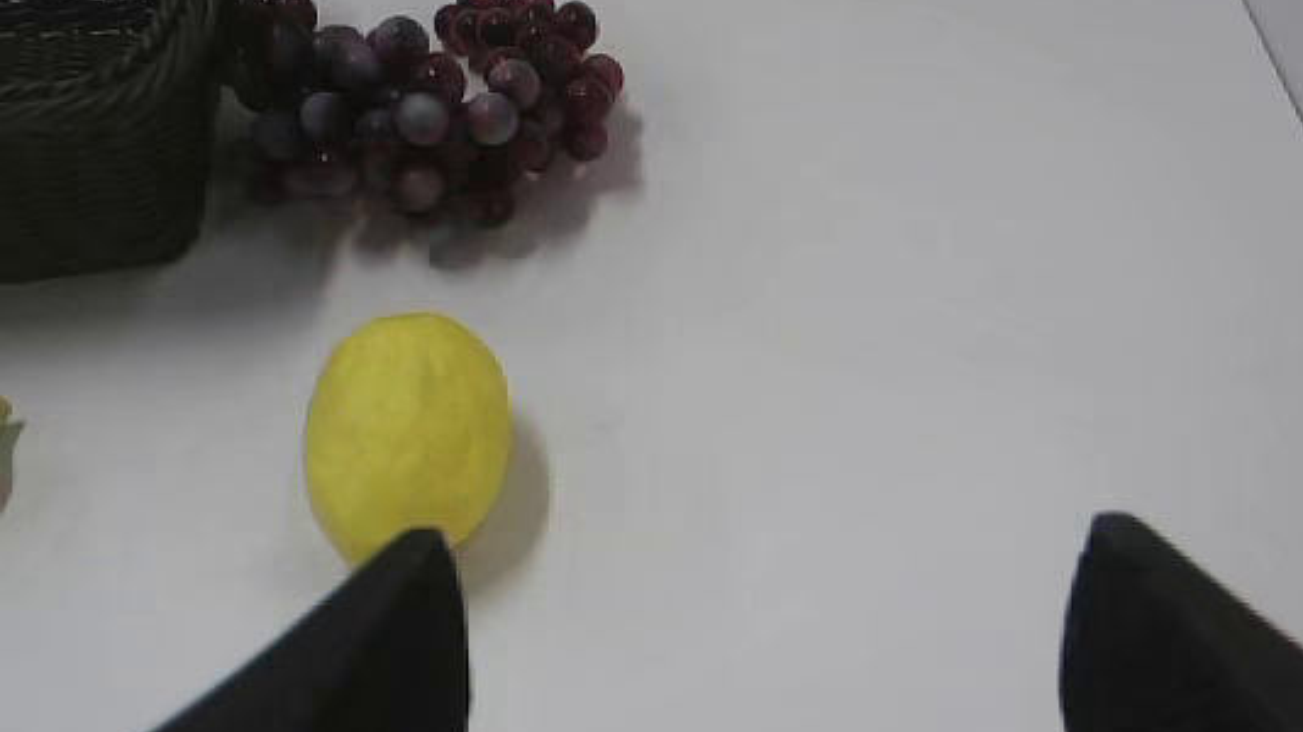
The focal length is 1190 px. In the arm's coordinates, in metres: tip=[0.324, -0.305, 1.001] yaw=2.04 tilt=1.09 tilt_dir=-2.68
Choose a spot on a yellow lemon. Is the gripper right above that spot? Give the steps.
Yellow lemon: pixel (408, 437)
Going straight down, the gripper lands: below the image
Error right in the image ≈ -0.100 m
Error up in the image ≈ 0.147 m
Image right, in the arm's axes = (cos(yaw), sin(yaw)) = (cos(2.04), sin(2.04)) = (-0.452, 0.892)
Image up, in the arm's axes = (-sin(yaw), cos(yaw)) = (-0.892, -0.452)
Move = error right · image right + error up · image up = -0.100 · (-0.452, 0.892) + 0.147 · (-0.892, -0.452) = (-0.086, -0.156) m
Target = tip + move = (0.324, -0.305) + (-0.086, -0.156) = (0.238, -0.461) m
Length of the move = √((-0.086)² + (-0.156)²) = 0.178 m
Lined up (within 0.02 m)? 0.178 ≥ 0.02, so no
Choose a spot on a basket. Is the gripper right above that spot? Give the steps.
Basket: pixel (98, 101)
Going straight down, the gripper lands: below the image
Error right in the image ≈ -0.199 m
Error up in the image ≈ 0.241 m
Image right, in the arm's axes = (cos(yaw), sin(yaw)) = (cos(2.04), sin(2.04)) = (-0.452, 0.892)
Image up, in the arm's axes = (-sin(yaw), cos(yaw)) = (-0.892, -0.452)
Move = error right · image right + error up · image up = -0.199 · (-0.452, 0.892) + 0.241 · (-0.892, -0.452) = (-0.125, -0.286) m
Target = tip + move = (0.324, -0.305) + (-0.125, -0.286) = (0.199, -0.591) m
Length of the move = √((-0.125)² + (-0.286)²) = 0.312 m
Lined up (within 0.02 m)? 0.312 ≥ 0.02, so no
